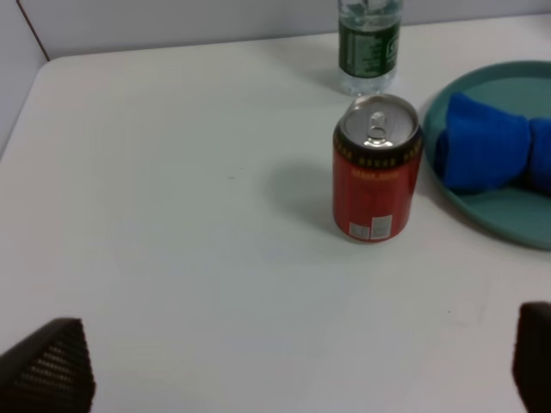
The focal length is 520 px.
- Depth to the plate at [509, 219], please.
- ~47.0 cm
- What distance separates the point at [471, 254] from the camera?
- ~45.1 cm
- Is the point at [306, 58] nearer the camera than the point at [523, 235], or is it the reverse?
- the point at [523, 235]
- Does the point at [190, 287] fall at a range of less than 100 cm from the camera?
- yes
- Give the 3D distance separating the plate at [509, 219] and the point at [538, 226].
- ~2.4 cm
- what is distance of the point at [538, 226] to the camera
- ~46.3 cm
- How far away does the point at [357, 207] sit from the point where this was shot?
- ~42.7 cm
